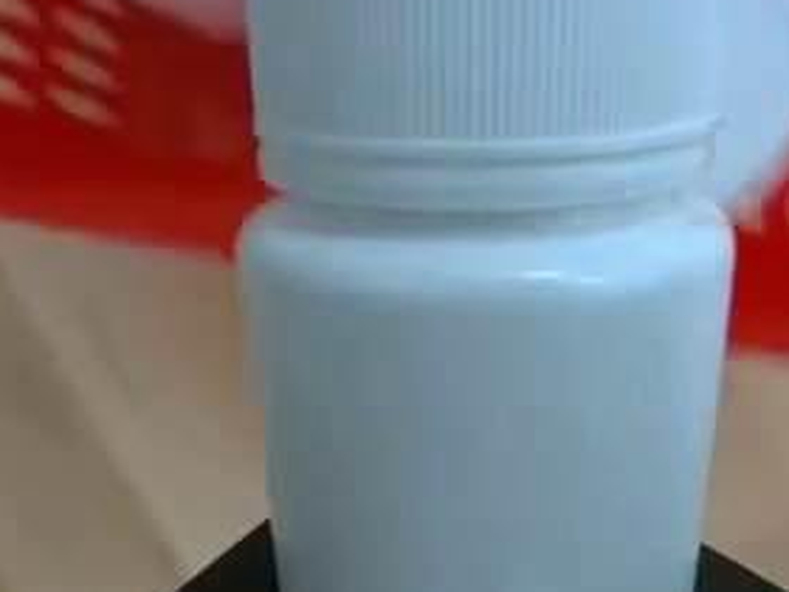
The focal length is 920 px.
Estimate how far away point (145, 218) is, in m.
0.140
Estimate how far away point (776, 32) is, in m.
0.105
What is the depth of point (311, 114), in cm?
6.3
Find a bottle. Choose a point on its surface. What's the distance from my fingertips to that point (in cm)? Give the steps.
Where the fingertips would meet: at (482, 568), depth ≈ 10.9 cm
Bottle: at (486, 260), depth ≈ 6.1 cm
Ahead = object depth − fingertip depth = 6.1 − 10.9 = -4.8 cm
Right of the fingertips ≈ -0.4 cm
Down from the fingertips ≈ -2.9 cm
Straight-line distance = √(ahead² + right² + down²) = √((-4.8)² + (-0.4)² + (-2.9)²) = 5.6 cm
